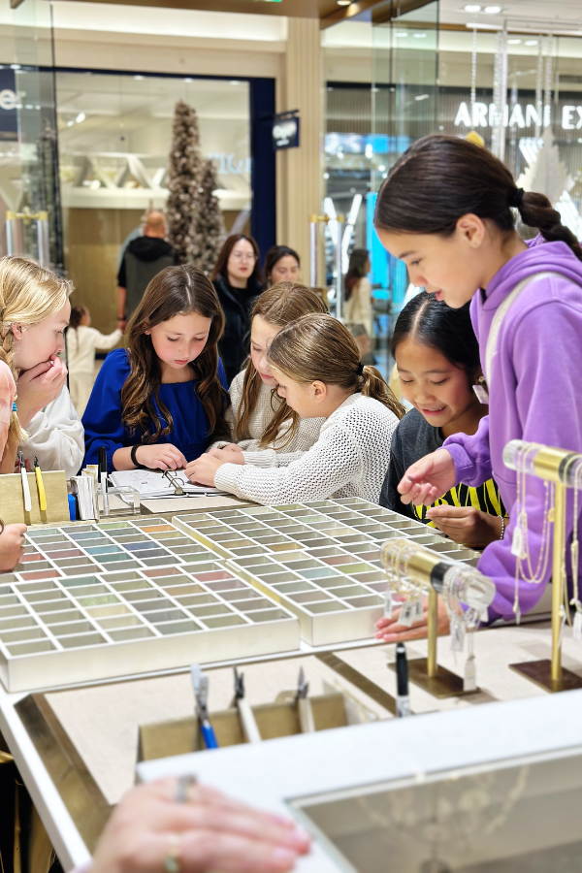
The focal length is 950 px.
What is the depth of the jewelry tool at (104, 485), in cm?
220.2
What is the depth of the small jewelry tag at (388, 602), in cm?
132.1
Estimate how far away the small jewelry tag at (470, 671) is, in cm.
116.5
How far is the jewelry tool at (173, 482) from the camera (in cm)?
259.2
